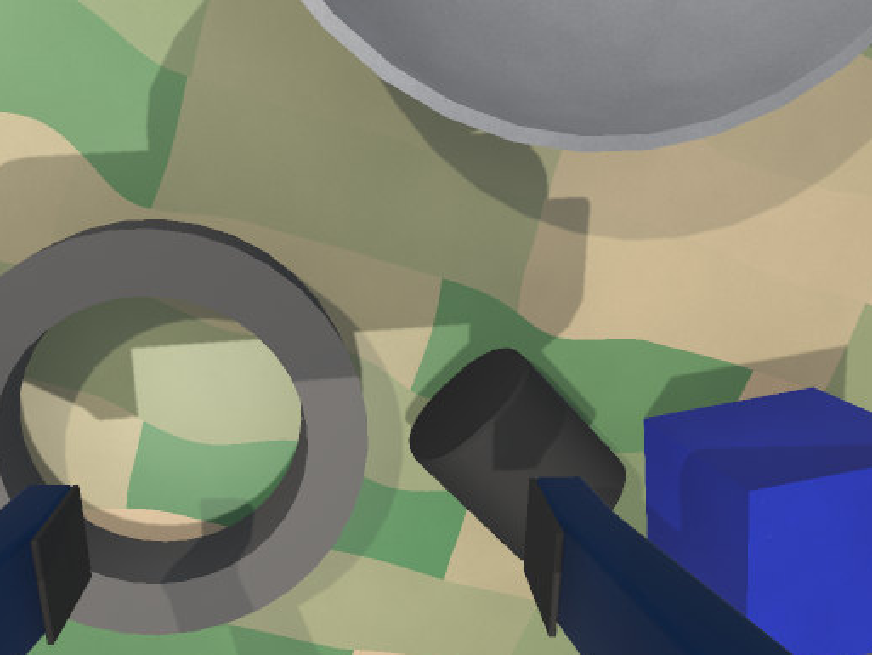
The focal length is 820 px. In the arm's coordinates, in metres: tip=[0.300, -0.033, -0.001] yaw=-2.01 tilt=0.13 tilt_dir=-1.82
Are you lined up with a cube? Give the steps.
Cube: at (808, 518)
Going straight down, the gripper lands at: (288, 421)
Error right in the picture ≈ 0.123 m
Error up in the picture ≈ -0.013 m
Picture right, in the arm's axes = (cos(yaw), sin(yaw)) = (cos(-2.01), sin(-2.01)) = (-0.425, -0.905)
Picture up, in the arm's axes = (-sin(yaw), cos(yaw)) = (0.905, -0.425)
Move = error right · picture right + error up · picture up = 0.123 · (-0.425, -0.905) + (-0.013) · (0.905, -0.425) = (-0.064, -0.106) m
Target = tip + move = (0.300, -0.033) + (-0.064, -0.106) = (0.236, -0.139) m
Distance to move = √((-0.064)² + (-0.106)²) = 0.124 m
Lined up (within 0.02 m)? 0.124 ≥ 0.02, so no
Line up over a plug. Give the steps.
Plug: at (507, 443)
Going straight down, the gripper lands at: (288, 421)
Error right in the picture ≈ 0.052 m
Error up in the picture ≈ 0.005 m (measured parallel to the ground, though from here the point appears below the landing spot)
Picture right, in the arm's axes = (cos(yaw), sin(yaw)) = (cos(-2.01), sin(-2.01)) = (-0.425, -0.905)
Picture up, in the arm's axes = (-sin(yaw), cos(yaw)) = (0.905, -0.425)
Move = error right · picture right + error up · picture up = 0.052 · (-0.425, -0.905) + 0.005 · (0.905, -0.425) = (-0.018, -0.049) m
Target = tip + move = (0.300, -0.033) + (-0.018, -0.049) = (0.282, -0.082) m
Distance to move = √((-0.018)² + (-0.049)²) = 0.052 m
Already lined up (within 0.02 m)? 0.052 ≥ 0.02, so no
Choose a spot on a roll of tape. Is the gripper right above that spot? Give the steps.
Roll of tape: at (124, 565)
Going straight down, the gripper lands at: (288, 421)
Error right in the picture ≈ -0.046 m
Error up in the picture ≈ -0.032 m
Picture right, in the arm's axes = (cos(yaw), sin(yaw)) = (cos(-2.01), sin(-2.01)) = (-0.425, -0.905)
Picture up, in the arm's axes = (-sin(yaw), cos(yaw)) = (0.905, -0.425)
Move = error right · picture right + error up · picture up = -0.046 · (-0.425, -0.905) + (-0.032) · (0.905, -0.425) = (-0.009, 0.055) m
Target = tip + move = (0.300, -0.033) + (-0.009, 0.055) = (0.291, 0.022) m
Distance to move = √((-0.009)² + 0.055²) = 0.056 m
Lined up (within 0.02 m)? 0.056 ≥ 0.02, so no
